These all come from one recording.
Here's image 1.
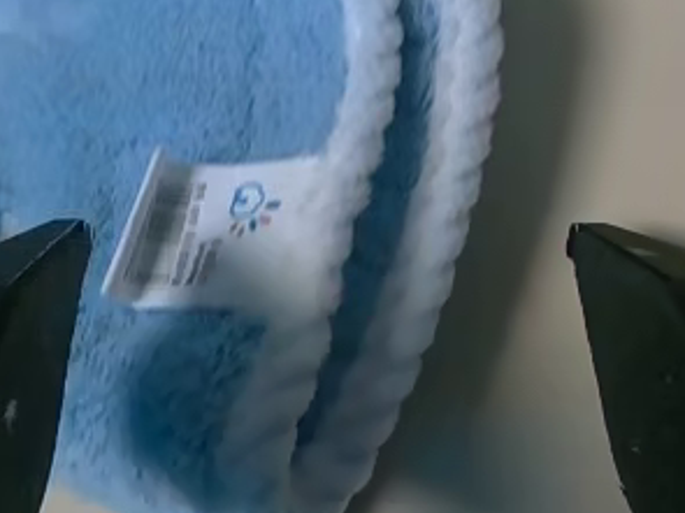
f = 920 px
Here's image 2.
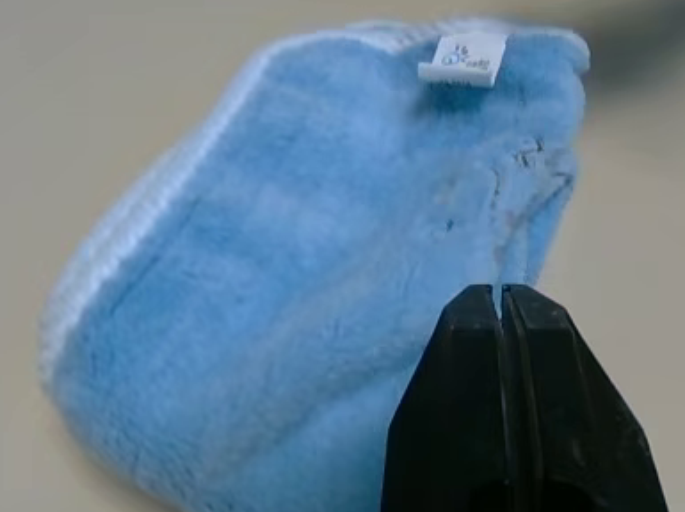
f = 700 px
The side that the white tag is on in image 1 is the left.
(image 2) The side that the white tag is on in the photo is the right.
